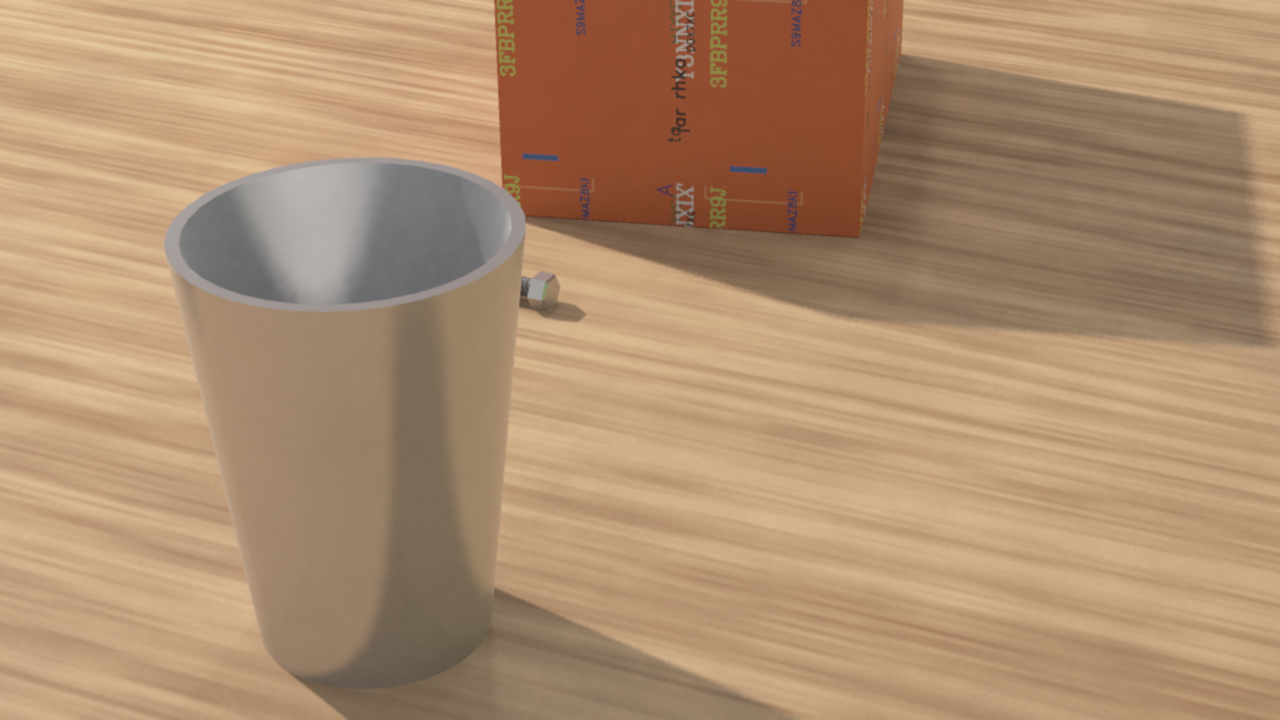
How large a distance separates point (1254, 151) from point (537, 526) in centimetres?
31.4

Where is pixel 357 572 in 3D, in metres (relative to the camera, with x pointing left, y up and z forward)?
(0.059, -0.045, 0.499)

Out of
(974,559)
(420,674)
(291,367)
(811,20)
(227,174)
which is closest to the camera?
(291,367)

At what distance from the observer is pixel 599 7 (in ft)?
2.274

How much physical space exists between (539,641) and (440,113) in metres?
0.311

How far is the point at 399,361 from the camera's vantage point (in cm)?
47.1

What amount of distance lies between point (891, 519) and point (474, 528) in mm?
117

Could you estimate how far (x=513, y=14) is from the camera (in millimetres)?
699

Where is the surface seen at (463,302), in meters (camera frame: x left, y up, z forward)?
(0.035, 0.011, 0.473)

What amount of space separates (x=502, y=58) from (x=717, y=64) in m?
0.064

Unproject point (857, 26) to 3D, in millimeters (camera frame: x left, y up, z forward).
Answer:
(-62, 96, 682)

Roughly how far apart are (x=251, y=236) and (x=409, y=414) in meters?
0.067

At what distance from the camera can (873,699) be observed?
51.2 cm

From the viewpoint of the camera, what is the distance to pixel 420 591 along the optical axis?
1.660ft

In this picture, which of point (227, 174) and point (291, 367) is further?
point (227, 174)

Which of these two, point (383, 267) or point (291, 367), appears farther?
point (383, 267)

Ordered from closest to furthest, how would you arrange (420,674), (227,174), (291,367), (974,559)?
1. (291,367)
2. (420,674)
3. (974,559)
4. (227,174)

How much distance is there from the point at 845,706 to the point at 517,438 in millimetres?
138

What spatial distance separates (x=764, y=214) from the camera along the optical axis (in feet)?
2.346

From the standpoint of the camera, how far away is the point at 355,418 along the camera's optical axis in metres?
0.476

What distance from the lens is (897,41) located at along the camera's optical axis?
82.2 cm

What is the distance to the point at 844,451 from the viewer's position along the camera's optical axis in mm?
604
